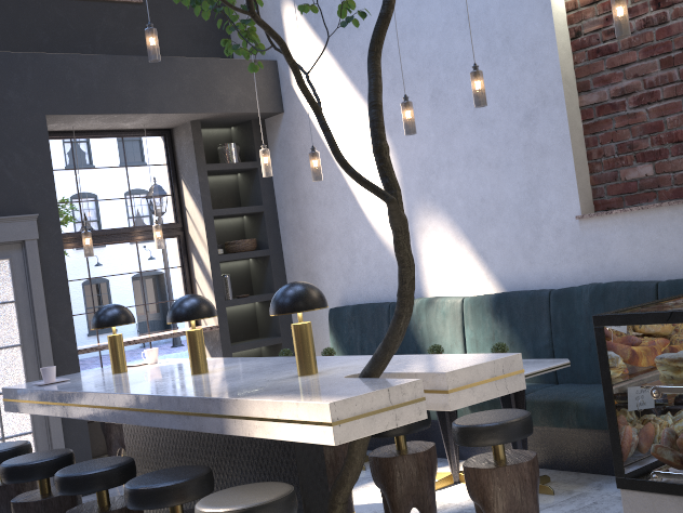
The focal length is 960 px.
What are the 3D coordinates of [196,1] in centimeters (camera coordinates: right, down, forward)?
(-58, -102, 386)

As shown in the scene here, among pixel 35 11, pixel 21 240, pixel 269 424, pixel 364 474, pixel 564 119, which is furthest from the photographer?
pixel 35 11

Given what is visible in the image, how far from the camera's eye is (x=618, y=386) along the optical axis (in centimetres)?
240

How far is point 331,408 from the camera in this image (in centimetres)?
335

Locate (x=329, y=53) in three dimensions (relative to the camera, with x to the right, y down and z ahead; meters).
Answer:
(-0.11, -1.79, 8.48)

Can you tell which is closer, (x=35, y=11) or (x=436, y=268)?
(x=436, y=268)

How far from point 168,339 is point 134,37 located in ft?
9.29

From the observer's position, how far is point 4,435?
7405mm

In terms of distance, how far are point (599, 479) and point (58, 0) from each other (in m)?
6.21

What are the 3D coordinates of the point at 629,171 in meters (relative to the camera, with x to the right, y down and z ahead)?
(1.92, -0.56, 6.24)

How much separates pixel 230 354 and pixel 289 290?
4854mm

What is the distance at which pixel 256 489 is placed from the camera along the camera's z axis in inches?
142

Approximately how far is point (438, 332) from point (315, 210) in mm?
2043

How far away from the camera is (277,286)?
30.6 feet

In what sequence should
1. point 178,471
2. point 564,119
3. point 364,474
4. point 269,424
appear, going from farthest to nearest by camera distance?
1. point 364,474
2. point 564,119
3. point 178,471
4. point 269,424

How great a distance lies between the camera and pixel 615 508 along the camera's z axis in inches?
201

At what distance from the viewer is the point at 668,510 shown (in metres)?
2.32

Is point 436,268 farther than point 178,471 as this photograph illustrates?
Yes

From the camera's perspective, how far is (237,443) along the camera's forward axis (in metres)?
4.74

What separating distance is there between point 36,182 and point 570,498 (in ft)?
15.6

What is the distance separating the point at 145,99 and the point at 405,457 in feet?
15.4

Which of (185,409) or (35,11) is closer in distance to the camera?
(185,409)

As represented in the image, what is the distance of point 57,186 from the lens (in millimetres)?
8586
